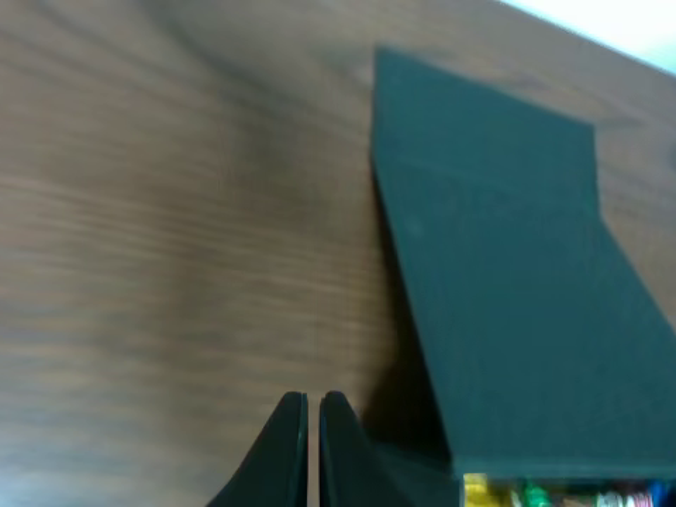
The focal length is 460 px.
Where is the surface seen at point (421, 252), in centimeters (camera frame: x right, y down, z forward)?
(4.2, 0.0, 23.6)

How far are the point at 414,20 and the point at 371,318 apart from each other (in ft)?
0.68

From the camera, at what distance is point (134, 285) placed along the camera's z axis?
8.03 inches

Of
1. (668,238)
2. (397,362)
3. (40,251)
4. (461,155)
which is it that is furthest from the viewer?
(668,238)

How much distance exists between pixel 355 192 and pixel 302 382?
0.11 metres

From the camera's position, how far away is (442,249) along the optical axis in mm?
244

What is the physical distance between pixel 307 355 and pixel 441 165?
0.494 ft

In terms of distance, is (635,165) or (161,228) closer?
(161,228)

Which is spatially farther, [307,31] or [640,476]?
[307,31]

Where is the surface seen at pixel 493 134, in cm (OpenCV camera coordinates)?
(10.8, -8.3, 32.6)

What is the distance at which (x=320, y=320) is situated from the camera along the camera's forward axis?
0.24 m

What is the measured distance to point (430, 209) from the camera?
26.4 centimetres

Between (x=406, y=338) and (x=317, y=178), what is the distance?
0.10 meters

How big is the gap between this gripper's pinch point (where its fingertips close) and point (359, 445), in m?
0.03

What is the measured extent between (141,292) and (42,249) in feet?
0.15

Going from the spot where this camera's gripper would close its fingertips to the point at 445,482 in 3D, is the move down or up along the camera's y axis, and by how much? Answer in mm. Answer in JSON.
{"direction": "down", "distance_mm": 54}

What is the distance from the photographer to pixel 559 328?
0.803 feet

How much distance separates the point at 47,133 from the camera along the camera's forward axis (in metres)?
0.20

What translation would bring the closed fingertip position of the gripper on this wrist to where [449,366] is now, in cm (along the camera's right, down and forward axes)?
(5.3, 1.3, 9.9)

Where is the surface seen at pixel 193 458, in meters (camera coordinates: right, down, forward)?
(-0.065, 0.092, 0.202)

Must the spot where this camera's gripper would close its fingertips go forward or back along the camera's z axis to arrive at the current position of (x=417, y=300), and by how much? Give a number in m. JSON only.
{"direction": "forward", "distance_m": 0.116}

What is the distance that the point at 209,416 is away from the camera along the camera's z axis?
20.8 centimetres

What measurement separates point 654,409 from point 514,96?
8.82 inches

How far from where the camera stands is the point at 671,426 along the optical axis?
0.23 metres

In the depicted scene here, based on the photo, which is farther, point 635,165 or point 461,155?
point 635,165

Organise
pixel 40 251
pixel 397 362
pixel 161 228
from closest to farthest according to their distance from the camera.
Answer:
1. pixel 40 251
2. pixel 161 228
3. pixel 397 362

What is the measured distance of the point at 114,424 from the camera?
0.19 meters
